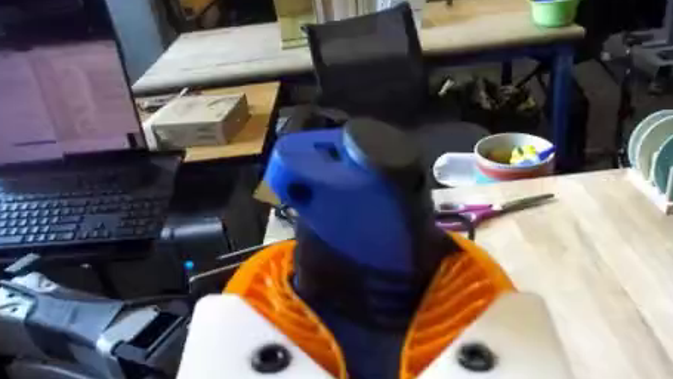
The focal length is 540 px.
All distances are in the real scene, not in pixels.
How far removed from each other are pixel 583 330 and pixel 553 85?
2161 millimetres

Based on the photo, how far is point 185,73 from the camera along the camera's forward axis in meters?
2.58

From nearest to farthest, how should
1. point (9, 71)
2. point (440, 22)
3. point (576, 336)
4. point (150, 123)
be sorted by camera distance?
point (576, 336), point (9, 71), point (150, 123), point (440, 22)

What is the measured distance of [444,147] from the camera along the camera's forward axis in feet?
6.77

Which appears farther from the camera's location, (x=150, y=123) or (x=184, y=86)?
(x=184, y=86)

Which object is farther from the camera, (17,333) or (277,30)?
(277,30)

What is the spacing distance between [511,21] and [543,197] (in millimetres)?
2018

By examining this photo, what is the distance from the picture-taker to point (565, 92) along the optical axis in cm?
255.0

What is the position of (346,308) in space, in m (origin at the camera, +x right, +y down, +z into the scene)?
(0.003, 0.032, 0.146)

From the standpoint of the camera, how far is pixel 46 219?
3.553 feet

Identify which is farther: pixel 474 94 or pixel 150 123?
pixel 474 94

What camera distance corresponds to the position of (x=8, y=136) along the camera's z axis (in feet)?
3.94

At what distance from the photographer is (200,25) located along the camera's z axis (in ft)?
13.13

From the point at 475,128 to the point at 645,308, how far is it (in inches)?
62.13

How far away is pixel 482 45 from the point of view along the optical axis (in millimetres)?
2446

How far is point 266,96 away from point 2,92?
1.01 metres

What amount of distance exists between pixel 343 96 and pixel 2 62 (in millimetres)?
1374

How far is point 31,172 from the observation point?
125.8 centimetres

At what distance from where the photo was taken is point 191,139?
1.66 meters

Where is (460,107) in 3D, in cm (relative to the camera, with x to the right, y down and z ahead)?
(68.1, -45.0, 294.4)

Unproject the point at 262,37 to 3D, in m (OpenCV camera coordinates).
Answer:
(-0.407, -0.842, 3.052)

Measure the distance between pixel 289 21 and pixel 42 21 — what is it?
187.0 centimetres

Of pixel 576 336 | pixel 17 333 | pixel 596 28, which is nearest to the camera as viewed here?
pixel 17 333
